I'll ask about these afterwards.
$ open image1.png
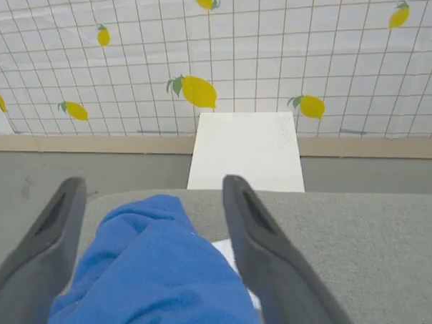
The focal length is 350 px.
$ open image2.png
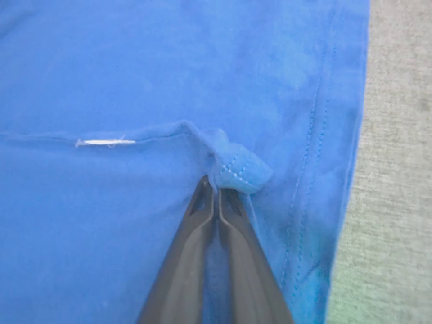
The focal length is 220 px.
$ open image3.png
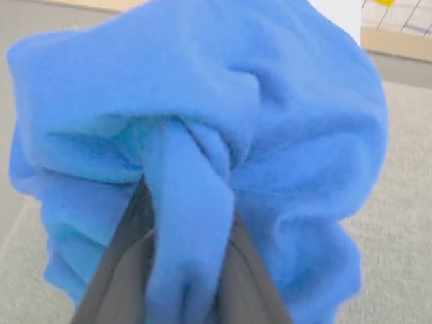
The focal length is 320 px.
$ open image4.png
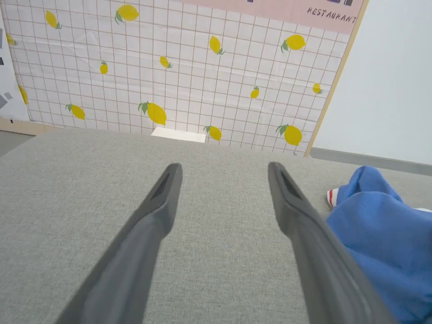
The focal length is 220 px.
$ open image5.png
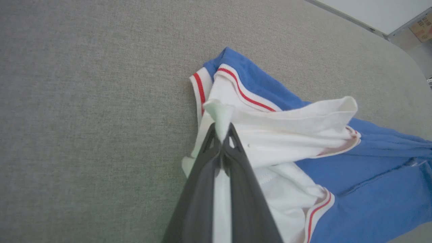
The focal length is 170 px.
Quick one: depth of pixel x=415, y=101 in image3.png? 26.3 centimetres.
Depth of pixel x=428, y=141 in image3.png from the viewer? 24.5 centimetres.
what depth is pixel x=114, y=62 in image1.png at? 71.5 centimetres.
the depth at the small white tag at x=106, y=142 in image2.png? 10.7 centimetres.
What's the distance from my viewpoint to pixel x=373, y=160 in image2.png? 8.9 centimetres.
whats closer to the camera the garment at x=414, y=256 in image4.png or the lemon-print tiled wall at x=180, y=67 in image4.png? The garment.
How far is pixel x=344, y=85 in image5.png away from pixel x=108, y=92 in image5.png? 30.6 centimetres.
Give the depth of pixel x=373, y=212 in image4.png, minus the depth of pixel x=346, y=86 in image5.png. -5.2 centimetres.
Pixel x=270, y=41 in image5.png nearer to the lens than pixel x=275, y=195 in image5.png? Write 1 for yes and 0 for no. 0
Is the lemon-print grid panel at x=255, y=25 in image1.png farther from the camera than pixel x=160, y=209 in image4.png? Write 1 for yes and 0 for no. 1
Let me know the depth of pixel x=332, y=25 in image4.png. 64.3 centimetres.
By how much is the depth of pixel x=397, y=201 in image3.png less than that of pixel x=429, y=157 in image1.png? 62.7 centimetres.
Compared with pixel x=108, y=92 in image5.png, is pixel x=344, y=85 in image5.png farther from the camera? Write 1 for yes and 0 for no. 1
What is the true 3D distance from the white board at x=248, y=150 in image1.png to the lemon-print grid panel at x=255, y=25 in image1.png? 22.9 centimetres.
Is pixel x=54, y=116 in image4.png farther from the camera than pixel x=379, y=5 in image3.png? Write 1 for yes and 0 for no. 1
